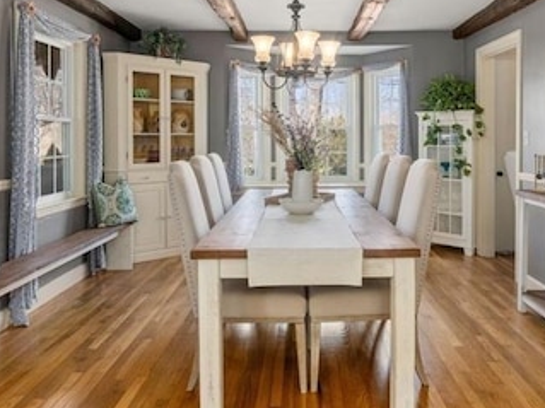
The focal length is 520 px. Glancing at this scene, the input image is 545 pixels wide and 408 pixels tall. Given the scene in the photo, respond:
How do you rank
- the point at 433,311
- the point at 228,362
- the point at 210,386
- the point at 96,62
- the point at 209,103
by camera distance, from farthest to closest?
1. the point at 209,103
2. the point at 96,62
3. the point at 433,311
4. the point at 228,362
5. the point at 210,386

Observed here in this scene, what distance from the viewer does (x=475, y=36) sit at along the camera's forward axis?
17.4ft

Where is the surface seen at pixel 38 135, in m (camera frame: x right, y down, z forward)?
(-1.74, -0.53, 3.98)

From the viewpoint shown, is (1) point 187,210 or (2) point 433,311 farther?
(2) point 433,311

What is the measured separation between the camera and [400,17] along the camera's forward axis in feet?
16.4

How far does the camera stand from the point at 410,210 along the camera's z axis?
8.74ft

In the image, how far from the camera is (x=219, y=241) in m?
2.44

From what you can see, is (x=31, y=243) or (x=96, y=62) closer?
(x=31, y=243)

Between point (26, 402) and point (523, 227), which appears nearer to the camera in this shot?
point (26, 402)

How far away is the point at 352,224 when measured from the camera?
2.82 m

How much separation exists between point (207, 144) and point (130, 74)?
118cm

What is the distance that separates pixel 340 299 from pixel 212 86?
3944 millimetres

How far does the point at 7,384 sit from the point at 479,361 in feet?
8.22

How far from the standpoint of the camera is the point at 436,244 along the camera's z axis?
18.8 ft

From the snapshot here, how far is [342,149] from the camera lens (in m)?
6.40

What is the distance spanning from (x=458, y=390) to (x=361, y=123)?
4.17 meters

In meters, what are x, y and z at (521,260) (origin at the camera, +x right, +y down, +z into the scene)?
(1.80, 0.40, 3.69)

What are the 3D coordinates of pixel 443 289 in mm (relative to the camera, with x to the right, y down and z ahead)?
(1402, 680, 4238)

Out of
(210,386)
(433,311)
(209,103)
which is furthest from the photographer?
(209,103)

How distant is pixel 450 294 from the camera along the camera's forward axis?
4101 mm

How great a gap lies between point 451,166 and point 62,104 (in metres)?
3.82

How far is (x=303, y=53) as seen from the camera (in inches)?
131

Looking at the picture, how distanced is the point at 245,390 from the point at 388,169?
67.6 inches
